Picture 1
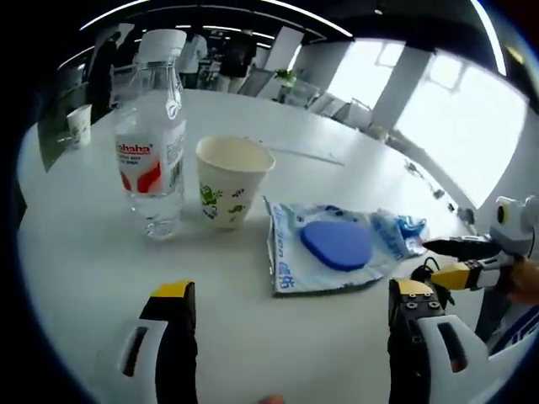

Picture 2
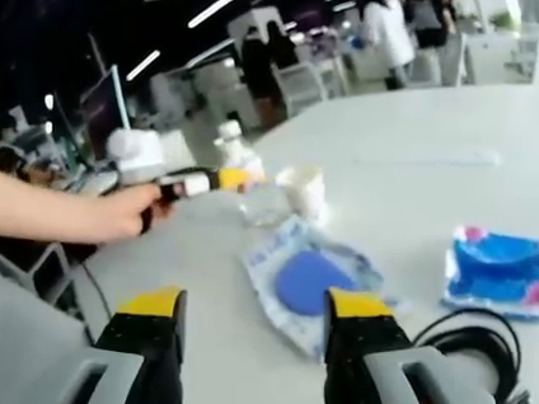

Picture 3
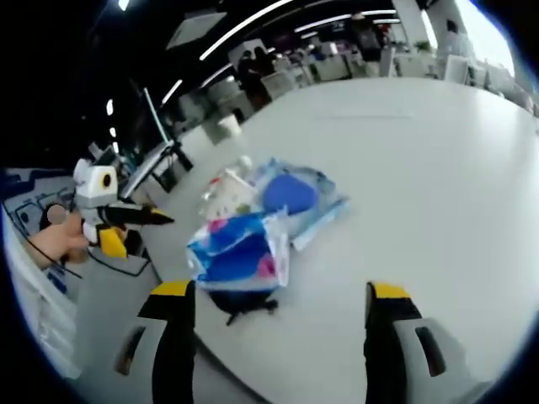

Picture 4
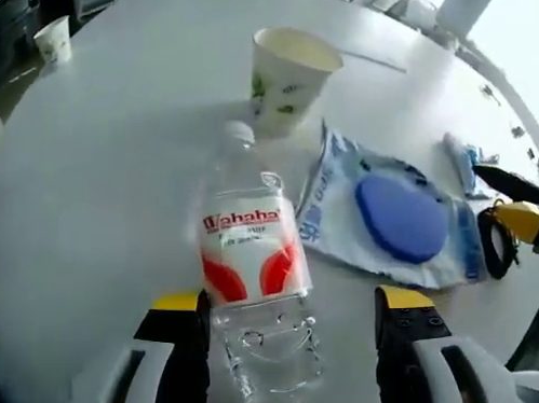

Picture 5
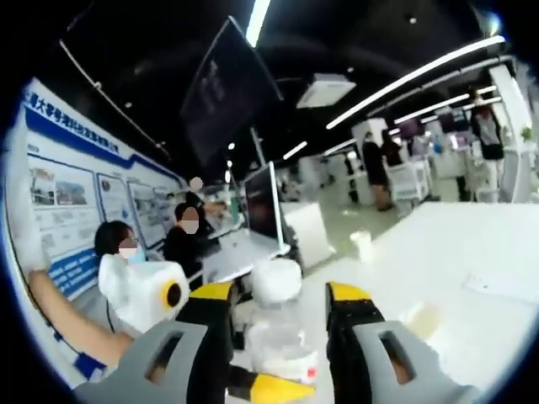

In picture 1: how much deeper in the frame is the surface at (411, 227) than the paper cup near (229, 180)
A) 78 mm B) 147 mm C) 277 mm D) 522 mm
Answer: B
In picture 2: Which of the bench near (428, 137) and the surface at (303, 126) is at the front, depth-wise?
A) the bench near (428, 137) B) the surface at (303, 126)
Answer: A
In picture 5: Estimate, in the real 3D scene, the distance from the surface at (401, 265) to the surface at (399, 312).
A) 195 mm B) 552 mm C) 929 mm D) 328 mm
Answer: A
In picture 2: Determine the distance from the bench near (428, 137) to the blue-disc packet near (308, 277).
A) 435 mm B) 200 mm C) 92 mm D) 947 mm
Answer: A
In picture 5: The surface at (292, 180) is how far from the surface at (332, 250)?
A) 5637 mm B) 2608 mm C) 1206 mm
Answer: B
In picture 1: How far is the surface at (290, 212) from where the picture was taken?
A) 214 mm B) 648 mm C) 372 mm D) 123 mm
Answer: A
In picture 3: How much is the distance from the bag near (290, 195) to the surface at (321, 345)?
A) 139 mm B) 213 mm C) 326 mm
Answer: B
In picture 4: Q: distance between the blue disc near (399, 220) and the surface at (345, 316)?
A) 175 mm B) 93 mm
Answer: B
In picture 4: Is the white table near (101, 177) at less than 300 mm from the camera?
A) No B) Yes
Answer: B
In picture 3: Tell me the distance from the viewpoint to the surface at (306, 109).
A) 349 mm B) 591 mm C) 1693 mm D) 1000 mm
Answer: B
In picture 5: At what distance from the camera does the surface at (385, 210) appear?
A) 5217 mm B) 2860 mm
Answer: B
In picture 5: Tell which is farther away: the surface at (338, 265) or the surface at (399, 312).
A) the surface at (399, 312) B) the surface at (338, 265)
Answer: B
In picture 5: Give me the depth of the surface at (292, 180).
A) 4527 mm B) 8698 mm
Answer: A
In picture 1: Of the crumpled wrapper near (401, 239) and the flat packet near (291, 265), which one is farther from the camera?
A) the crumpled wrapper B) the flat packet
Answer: A
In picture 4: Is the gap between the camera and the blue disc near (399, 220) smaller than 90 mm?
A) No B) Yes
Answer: A
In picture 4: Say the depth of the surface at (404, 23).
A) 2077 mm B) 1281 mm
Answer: B
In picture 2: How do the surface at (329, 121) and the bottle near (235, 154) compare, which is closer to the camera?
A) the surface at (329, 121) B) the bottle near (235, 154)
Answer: B
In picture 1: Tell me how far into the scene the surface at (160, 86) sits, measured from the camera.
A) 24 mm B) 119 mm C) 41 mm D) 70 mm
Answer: D
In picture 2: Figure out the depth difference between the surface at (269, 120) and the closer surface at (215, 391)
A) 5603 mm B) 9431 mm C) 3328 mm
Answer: C
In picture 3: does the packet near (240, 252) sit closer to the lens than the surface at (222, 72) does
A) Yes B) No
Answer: A
